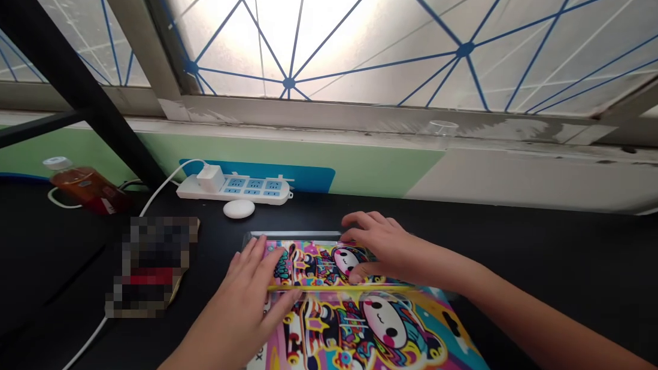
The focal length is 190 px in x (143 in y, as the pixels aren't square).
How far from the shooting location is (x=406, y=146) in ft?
1.27

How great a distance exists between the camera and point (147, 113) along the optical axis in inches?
13.35

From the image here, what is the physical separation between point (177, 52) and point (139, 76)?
0.14 m

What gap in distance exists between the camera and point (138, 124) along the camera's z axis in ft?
1.00

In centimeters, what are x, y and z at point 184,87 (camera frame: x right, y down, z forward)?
(-26.6, -24.1, 28.6)

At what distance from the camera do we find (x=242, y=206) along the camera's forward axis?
35.3 cm

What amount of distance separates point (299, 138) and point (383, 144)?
15.9 centimetres

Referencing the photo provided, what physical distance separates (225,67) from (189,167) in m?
0.29

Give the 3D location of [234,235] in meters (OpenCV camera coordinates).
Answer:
(-0.179, 0.127, 0.340)

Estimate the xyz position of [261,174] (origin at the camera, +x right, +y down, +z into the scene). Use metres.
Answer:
(-0.158, -0.033, 0.417)

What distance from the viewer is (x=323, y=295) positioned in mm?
289

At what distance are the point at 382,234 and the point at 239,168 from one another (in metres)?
0.33

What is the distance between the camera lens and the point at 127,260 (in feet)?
0.69

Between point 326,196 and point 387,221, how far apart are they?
0.19 meters

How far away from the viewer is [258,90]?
31.5 cm

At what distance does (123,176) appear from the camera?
1.231 feet

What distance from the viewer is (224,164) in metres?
0.39
